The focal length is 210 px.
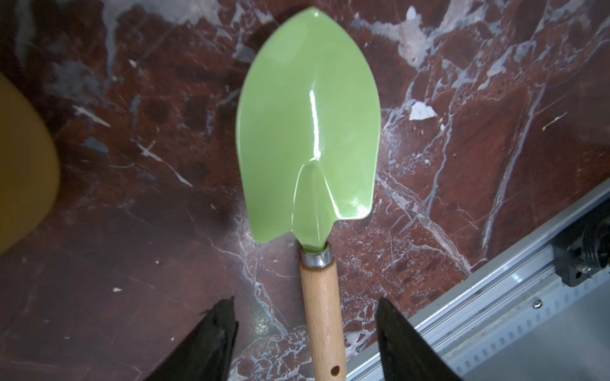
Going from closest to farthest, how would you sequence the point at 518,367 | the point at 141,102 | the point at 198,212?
the point at 141,102 < the point at 198,212 < the point at 518,367

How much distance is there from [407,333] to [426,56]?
0.382ft

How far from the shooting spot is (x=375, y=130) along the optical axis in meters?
0.11

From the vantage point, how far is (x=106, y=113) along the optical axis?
8.9 cm

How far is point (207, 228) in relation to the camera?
0.12 m

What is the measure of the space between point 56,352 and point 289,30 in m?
0.21

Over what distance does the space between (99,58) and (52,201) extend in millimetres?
58

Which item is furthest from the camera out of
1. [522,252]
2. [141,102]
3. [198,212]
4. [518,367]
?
[518,367]

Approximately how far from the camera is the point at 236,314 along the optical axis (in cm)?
14.5

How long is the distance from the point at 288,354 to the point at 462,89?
0.687 feet

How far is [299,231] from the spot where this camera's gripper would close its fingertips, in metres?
0.04

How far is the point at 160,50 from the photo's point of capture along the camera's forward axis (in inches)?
3.35

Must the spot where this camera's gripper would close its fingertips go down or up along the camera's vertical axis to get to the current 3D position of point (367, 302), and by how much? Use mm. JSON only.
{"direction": "down", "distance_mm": 32}

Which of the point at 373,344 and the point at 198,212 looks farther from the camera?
the point at 373,344

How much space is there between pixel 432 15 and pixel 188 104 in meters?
0.12

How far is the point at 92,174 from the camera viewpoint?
0.315 ft

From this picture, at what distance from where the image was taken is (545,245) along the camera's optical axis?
18.7 centimetres

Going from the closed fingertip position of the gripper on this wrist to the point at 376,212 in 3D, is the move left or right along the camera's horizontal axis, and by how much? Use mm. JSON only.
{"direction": "right", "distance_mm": 46}

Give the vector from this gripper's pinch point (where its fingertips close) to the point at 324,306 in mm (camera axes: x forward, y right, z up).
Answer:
(28, 12, -13)

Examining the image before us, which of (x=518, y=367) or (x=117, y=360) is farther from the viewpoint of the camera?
(x=518, y=367)

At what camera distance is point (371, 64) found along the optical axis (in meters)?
0.10

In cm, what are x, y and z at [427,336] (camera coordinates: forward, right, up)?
(20.3, 11.8, -13.1)

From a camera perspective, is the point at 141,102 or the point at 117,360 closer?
the point at 141,102

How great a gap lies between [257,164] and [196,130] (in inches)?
1.24

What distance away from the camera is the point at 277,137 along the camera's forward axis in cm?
9.8

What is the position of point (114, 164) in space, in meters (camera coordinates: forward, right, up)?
(0.096, -0.085, 0.011)

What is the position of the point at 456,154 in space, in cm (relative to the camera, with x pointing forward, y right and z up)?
(13.3, 9.5, 2.0)
